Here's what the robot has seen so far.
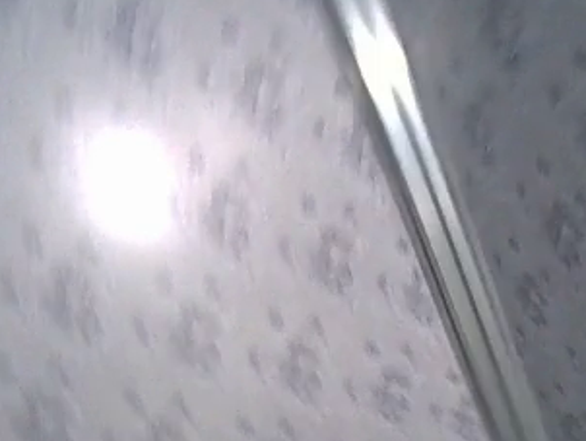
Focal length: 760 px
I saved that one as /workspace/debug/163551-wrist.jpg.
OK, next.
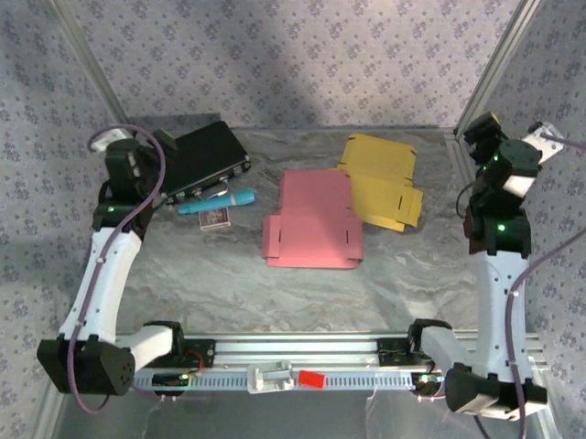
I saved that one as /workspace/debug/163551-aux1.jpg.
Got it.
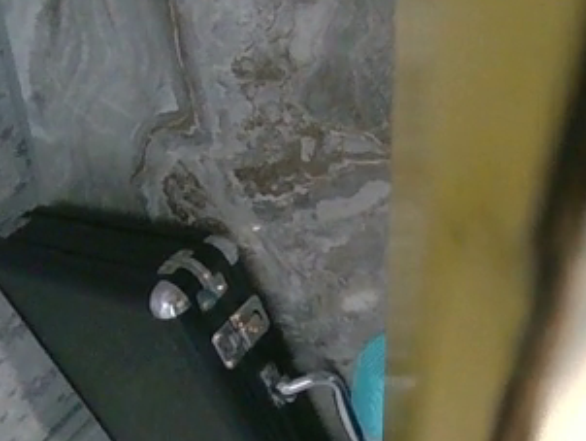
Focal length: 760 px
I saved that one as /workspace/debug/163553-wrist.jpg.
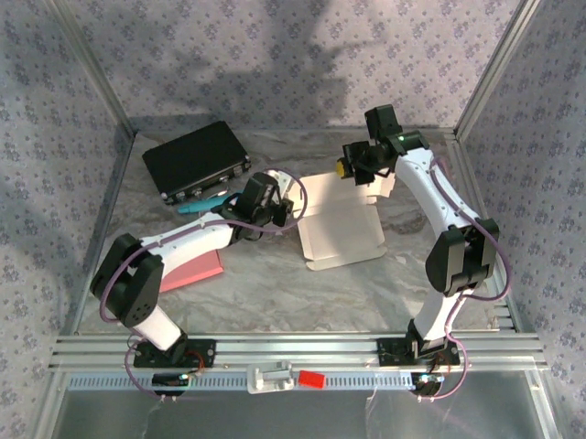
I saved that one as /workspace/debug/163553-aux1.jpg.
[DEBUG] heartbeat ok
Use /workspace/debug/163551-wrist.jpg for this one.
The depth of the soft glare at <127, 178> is 51.7 cm.
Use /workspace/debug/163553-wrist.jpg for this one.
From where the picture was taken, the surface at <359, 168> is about 35.6 cm away.
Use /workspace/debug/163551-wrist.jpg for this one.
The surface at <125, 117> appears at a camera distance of 51.1 cm.
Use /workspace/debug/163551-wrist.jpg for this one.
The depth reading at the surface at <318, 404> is 58.9 cm.
